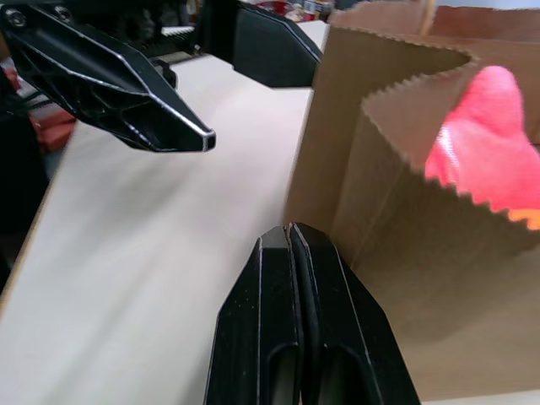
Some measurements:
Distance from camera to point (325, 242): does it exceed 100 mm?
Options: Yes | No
No
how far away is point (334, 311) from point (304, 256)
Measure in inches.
0.5 in
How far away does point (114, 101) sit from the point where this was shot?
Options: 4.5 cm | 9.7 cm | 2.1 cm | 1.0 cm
9.7 cm
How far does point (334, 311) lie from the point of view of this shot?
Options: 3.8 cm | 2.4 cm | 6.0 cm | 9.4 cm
6.0 cm
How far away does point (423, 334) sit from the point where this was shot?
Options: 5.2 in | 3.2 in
3.2 in
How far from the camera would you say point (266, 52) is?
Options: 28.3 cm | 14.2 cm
14.2 cm
